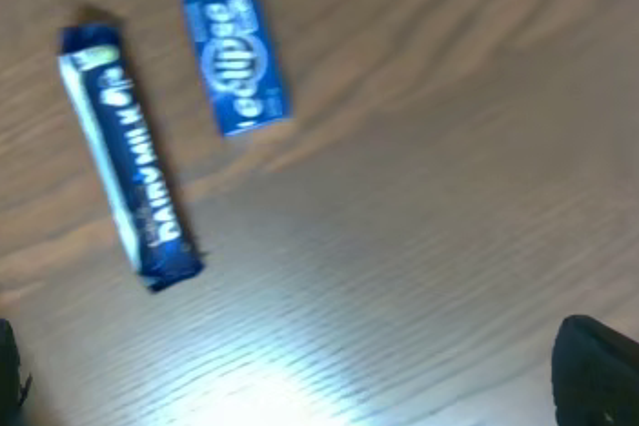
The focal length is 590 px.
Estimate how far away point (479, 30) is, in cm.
32.5
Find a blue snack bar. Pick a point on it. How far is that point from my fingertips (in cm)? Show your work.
Where the fingertips would meet: pixel (275, 365), depth ~ 9.5 cm
Blue snack bar: pixel (155, 239), depth ~ 30.8 cm
Ahead = object depth - fingertip depth = 30.8 - 9.5 = 21.3 cm
Right of the fingertips ~ -6.3 cm
Down from the fingertips ~ 1.2 cm
Total distance = sqrt(ahead**2 + right**2 + down**2) = sqrt(21.3**2 + (-6.3)**2 + 1.2**2) = 22.2 cm
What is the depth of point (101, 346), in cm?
33.7
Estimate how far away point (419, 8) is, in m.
0.33
